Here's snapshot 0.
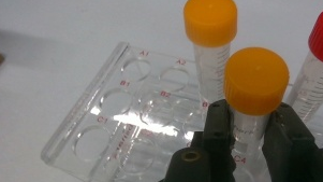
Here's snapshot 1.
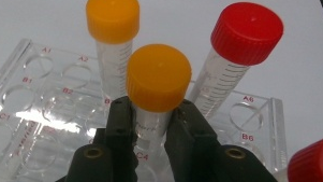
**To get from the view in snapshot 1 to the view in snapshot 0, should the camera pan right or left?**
Left

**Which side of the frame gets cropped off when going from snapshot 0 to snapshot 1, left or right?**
Left

